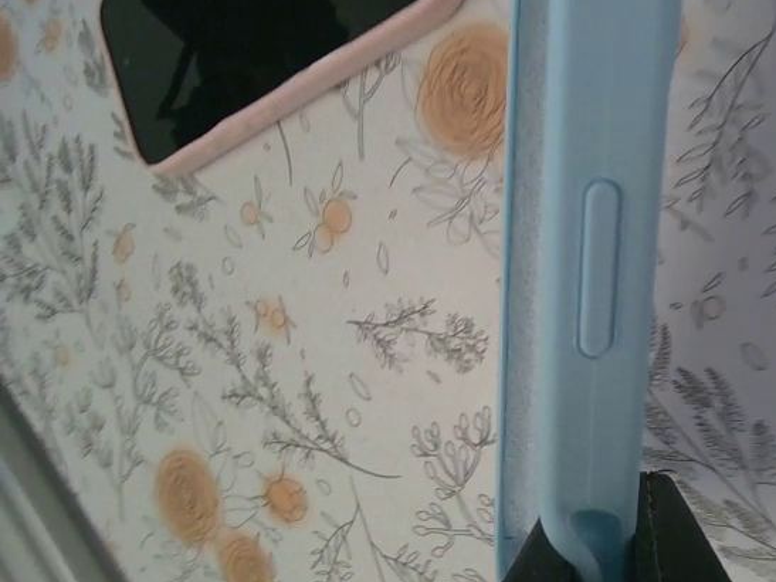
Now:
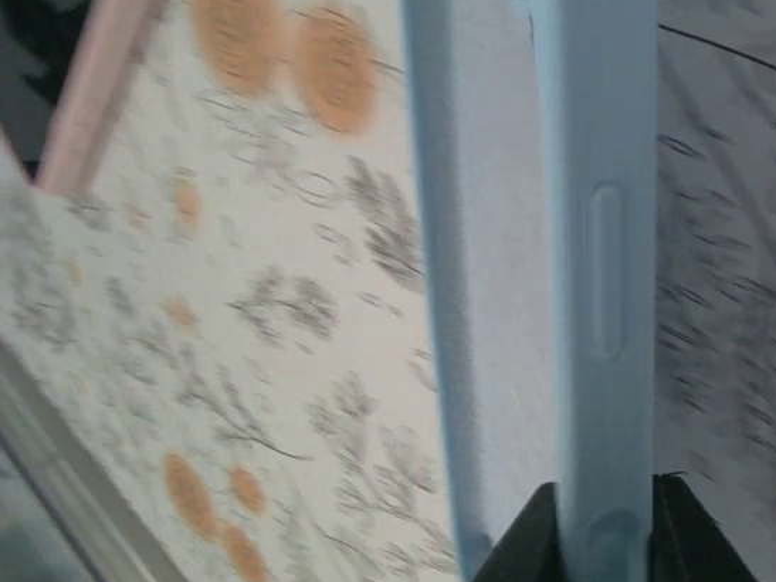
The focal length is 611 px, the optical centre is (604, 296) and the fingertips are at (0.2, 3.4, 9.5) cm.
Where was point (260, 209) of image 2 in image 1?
[431, 247]
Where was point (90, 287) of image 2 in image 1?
[142, 264]
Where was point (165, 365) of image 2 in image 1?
[220, 360]
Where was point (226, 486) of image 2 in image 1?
[254, 491]
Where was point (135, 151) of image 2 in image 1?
[285, 160]
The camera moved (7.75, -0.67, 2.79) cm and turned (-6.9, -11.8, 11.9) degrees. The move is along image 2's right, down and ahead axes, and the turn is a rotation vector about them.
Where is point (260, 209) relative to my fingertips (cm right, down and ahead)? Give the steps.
Match in image 1: (431, 247)
Lens distortion: small
Without the rotation = (431, 247) rotated by (6.9, 11.8, -11.9) degrees = (545, 199)
Disparity in x = 545 - 260 = 285 px
Pixels from centre = 545 - 604 = -59 px
Depth = (focal length × move right - pixels from centre × move ahead) / disparity = (611 × 7.75 - (-59) × 2.79) / 285 = (4735.25 - (-164.61)) / 285 = 4899.86 / 285 = 17.2 cm
Right of the camera = (x - centre x) × depth / focal length = (260 - 604) × 17.2 / 611 = -9.7 cm
Down from the camera = (y - centre y) × depth / focal length = (209 - 296) × 17.2 / 611 = -2.4 cm
From the fingertips = (right, down, depth) - fingertips = (-9.7, -2.4, 17.2) - (0.2, 3.4, 9.5) = (-9.9, -5.8, 7.7) cm
Between the fingers? no
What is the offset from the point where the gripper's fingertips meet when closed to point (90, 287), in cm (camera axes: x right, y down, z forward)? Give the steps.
Match in image 1: (142, 264)
Lens distortion: small
Without the rotation = (142, 264) rotated by (6.9, 11.8, -11.9) degrees = (309, 271)
Disparity in x = 309 - 90 = 219 px
Pixels from centre = 309 - 604 = -295 px
Depth = (focal length × move right - pixels from centre × move ahead) / disparity = (611 × 7.75 - (-295) × 2.79) / 219 = (4735.25 - (-823.05)) / 219 = 5558.3 / 219 = 25.4 cm
Right of the camera ≈ -21.7 cm
Down from the camera ≈ -0.4 cm
From the fingertips = (right, down, depth) - fingertips = (-21.7, -0.4, 25.4) - (0.2, 3.4, 9.5) = (-21.9, -3.8, 15.9) cm
Between the fingers? no
